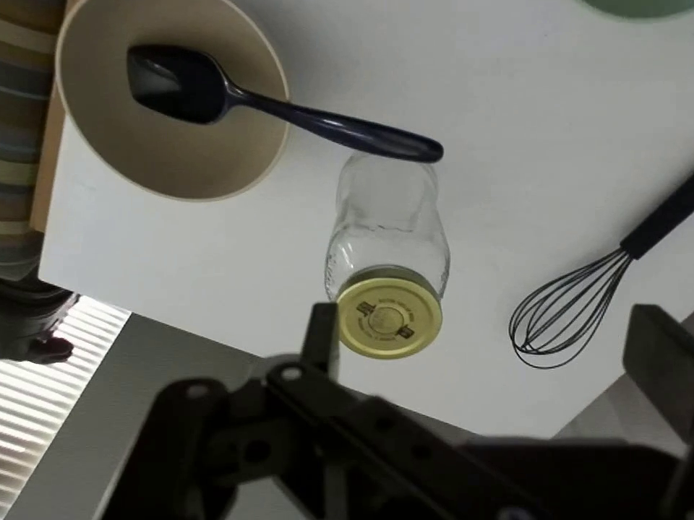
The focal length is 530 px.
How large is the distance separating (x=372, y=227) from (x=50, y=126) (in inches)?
12.95

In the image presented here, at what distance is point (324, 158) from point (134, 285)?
9.26 inches

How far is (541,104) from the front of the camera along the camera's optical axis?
403 millimetres

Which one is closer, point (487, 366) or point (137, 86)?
point (137, 86)

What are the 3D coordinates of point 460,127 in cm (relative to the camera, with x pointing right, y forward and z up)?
(9.1, 41.9, 10.6)

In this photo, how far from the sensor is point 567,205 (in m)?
0.451

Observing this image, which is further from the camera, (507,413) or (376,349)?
(507,413)

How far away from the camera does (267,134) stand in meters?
0.379

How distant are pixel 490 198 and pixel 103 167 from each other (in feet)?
1.077

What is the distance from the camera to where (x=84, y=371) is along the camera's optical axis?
95.5 centimetres

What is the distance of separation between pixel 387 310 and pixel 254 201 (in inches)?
8.51

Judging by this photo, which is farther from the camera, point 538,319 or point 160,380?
point 160,380

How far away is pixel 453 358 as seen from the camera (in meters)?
0.567

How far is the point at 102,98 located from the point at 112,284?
0.694ft

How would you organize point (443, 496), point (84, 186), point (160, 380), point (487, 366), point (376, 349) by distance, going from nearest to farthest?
1. point (443, 496)
2. point (376, 349)
3. point (84, 186)
4. point (487, 366)
5. point (160, 380)

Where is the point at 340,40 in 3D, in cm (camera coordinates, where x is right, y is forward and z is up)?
(-0.4, 38.9, 16.0)

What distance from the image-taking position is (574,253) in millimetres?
479

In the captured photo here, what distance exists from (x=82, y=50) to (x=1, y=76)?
0.585ft

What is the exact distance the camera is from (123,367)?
0.948m

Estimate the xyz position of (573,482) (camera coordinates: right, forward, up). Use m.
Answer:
(0.037, 0.084, -0.036)

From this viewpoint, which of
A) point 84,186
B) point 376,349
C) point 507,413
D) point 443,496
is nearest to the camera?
point 443,496

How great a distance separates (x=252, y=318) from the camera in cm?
54.9

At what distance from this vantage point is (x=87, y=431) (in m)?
0.858
